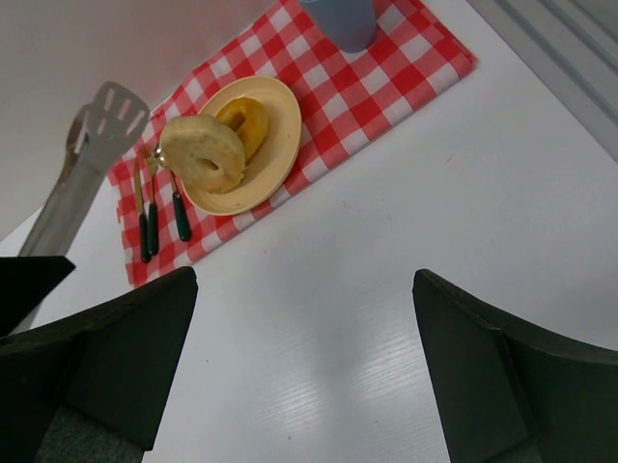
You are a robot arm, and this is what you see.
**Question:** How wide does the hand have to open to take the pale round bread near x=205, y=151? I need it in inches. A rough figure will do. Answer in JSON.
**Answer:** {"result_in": 4}

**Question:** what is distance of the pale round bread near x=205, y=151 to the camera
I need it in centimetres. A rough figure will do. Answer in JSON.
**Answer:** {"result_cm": 45}

